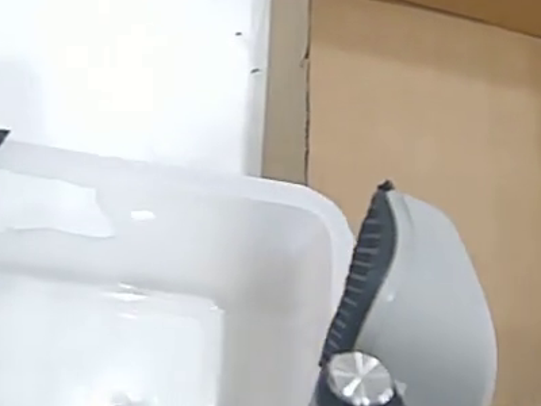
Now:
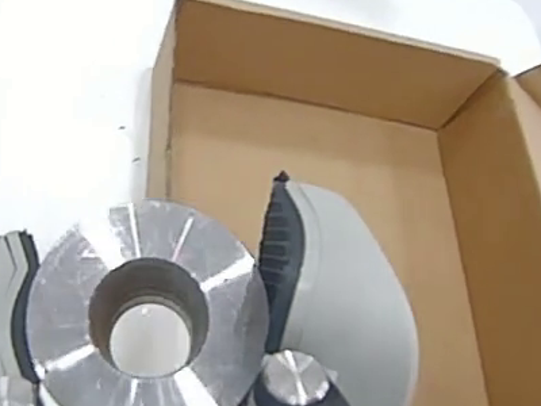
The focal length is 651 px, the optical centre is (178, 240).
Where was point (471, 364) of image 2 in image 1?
out of view
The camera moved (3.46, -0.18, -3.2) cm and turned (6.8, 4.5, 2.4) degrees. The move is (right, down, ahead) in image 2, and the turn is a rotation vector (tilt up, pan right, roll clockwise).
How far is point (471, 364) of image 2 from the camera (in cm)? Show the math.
Match in image 1: out of view, so can't triangulate
Depth ≈ 37.2 cm
